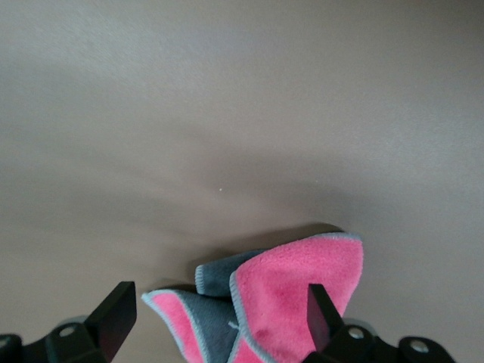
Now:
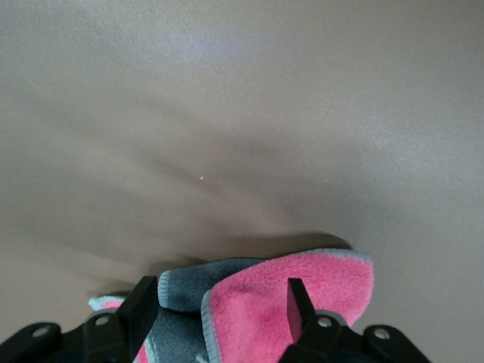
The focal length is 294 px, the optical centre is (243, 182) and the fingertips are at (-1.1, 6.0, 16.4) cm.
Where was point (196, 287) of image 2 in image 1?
[224, 274]
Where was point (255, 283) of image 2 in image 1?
[269, 261]
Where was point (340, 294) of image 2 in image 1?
[337, 266]
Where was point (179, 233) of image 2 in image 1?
[207, 233]
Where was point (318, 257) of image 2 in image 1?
[317, 239]
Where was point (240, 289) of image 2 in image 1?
[258, 267]
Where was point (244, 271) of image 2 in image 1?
[260, 254]
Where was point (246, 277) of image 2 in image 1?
[262, 258]
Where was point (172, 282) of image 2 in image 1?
[206, 272]
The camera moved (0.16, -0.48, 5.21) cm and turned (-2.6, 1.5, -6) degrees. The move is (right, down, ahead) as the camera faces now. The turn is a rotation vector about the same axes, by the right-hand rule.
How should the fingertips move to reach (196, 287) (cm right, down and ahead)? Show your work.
Match in image 1: (224, 274)
Lens distortion: small
Without the rotation = (224, 274) rotated by (2.6, -1.5, 6) degrees = (208, 257)
Shift in y = 257 − 287 = -30 px
Pixels from centre = 257 − 182 = 75 px
Depth = (focal length × move down − pixels from centre × move ahead) ÷ shift = (294 × (-0.48) − 75 × 5.21) ÷ (-30) = (-141.12 − 390.75) ÷ (-30) = -531.87 ÷ (-30) = 17.7 cm
Right of the camera = (x − centre x) × depth ÷ focal length = (196 − 243) × 17.7 ÷ 294 = -2.8 cm
Down from the camera = (y − centre y) × depth ÷ focal length = (287 − 182) × 17.7 ÷ 294 = 6.3 cm
Offset = (right, down, depth) − fingertips = (-2.8, 6.3, 17.7) − (-1.1, 6.0, 16.4) = (-1.7, 0.3, 1.3) cm
Between the fingers? maybe
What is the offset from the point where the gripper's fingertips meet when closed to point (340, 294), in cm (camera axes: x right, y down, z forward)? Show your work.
Match in image 1: (337, 266)
Lens distortion: small
Without the rotation = (337, 266) rotated by (2.6, -1.5, 6) degrees = (319, 260)
Shift in y = 260 − 294 = -34 px
Pixels from centre = 260 − 182 = 78 px
Depth = (focal length × move down − pixels from centre × move ahead) ÷ shift = (294 × (-0.48) − 78 × 5.21) ÷ (-34) = (-141.12 − 406.38) ÷ (-34) = -547.5 ÷ (-34) = 16.1 cm
Right of the camera = (x − centre x) × depth ÷ focal length = (340 − 243) × 16.1 ÷ 294 = 5.3 cm
Down from the camera = (y − centre y) × depth ÷ focal length = (294 − 182) × 16.1 ÷ 294 = 6.1 cm
Offset = (right, down, depth) − fingertips = (5.3, 6.1, 16.1) − (-1.1, 6.0, 16.4) = (6.4, 0.1, -0.3) cm
Between the fingers? no
